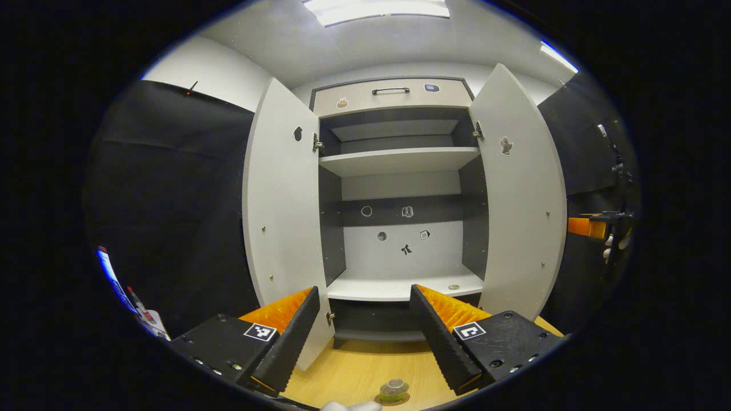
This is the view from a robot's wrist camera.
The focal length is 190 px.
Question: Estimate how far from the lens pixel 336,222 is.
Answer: Approximately 67.8cm.

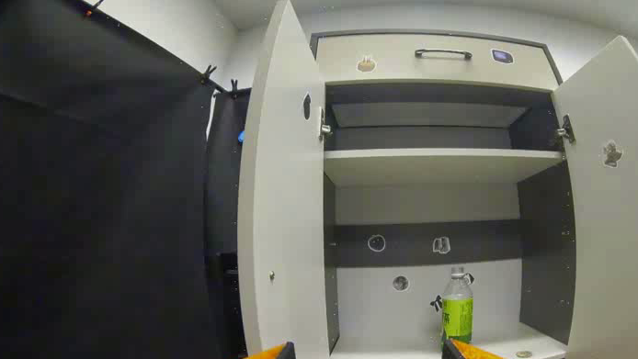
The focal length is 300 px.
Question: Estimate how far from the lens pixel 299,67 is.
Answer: Approximately 37.3cm.

